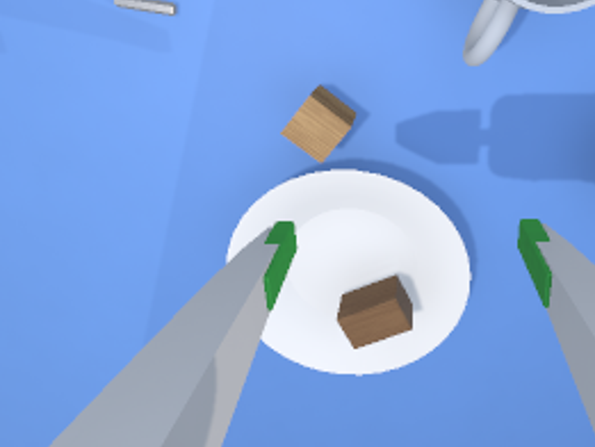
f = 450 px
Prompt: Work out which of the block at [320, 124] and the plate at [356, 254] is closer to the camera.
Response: the block

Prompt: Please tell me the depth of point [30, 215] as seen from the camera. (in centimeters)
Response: 39.0 cm

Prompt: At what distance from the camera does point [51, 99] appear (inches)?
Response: 13.3 in

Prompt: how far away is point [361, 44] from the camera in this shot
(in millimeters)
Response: 267 mm

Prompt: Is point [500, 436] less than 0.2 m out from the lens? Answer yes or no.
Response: no

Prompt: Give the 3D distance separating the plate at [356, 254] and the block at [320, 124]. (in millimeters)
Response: 114 mm

